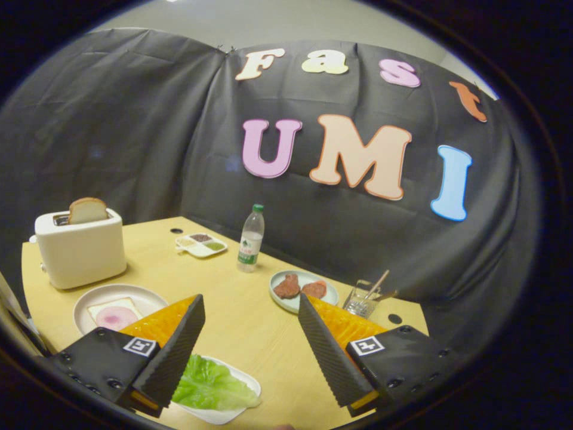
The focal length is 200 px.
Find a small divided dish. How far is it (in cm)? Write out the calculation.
Location: (200, 243)
Endpoints: (176, 245), (227, 245)
Size in the image = 227 - 176 = 51 px
Physical size ~ 18.1 cm
Distance from the camera = focal length * physical size / size in the image = 200 * 18.1 / 51 = 71.0 cm
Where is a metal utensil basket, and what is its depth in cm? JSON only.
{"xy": [363, 301], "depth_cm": 39.2}
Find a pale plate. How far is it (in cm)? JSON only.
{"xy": [286, 303], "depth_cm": 45.5}
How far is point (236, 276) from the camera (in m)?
0.552
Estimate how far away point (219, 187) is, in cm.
93.9
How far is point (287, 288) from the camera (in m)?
0.501
